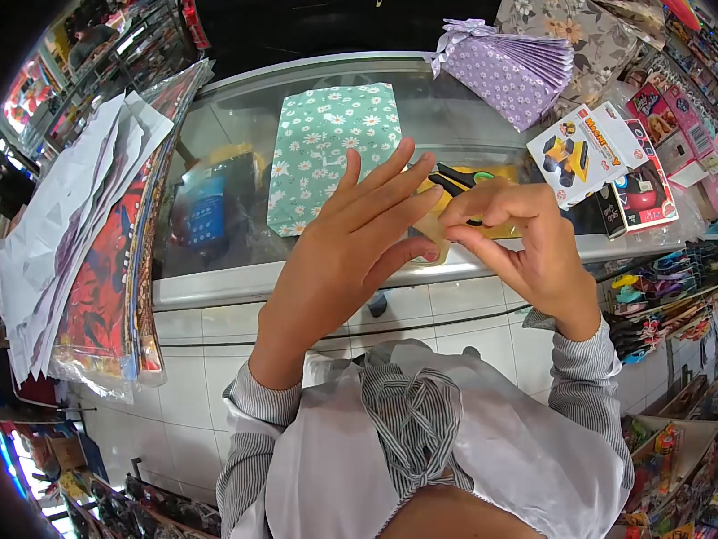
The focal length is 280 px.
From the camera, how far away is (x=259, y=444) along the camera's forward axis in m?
0.230

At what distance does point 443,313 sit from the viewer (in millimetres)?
1283

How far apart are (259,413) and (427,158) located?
0.291m

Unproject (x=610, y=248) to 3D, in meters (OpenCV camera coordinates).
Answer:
(0.331, -0.032, 0.251)

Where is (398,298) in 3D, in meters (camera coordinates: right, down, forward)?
(0.185, 0.137, 1.298)

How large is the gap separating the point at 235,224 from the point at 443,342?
1093 mm

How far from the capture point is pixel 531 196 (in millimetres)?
105

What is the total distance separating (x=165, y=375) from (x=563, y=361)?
46.2cm

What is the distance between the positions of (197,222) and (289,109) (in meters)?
0.252

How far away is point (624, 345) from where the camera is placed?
2.811ft

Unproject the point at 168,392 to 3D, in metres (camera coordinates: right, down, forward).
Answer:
(-1.119, 0.684, 1.193)

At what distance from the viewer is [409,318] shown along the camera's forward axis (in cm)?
128.1

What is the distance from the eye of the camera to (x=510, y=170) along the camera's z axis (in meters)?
0.452

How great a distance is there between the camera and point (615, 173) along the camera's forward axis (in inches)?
7.06

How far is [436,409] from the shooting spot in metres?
0.204

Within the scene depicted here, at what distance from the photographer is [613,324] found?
36.88 inches
